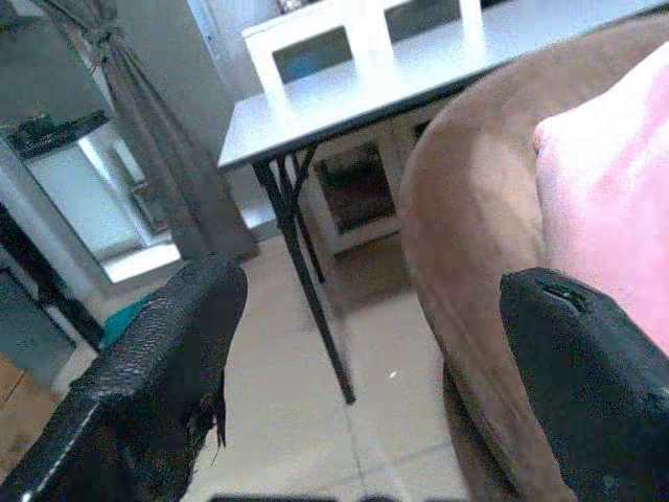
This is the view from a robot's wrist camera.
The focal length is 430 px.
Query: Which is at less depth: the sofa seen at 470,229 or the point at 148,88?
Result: Should be the sofa seen at 470,229.
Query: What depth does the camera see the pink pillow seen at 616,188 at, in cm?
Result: 26.7 centimetres or so.
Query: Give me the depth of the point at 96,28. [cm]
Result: The depth is 130.3 centimetres.
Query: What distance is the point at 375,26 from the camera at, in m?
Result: It's about 1.194 metres away.
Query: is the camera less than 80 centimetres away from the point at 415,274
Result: Yes.
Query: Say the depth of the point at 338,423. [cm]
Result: Close to 103.7 centimetres.
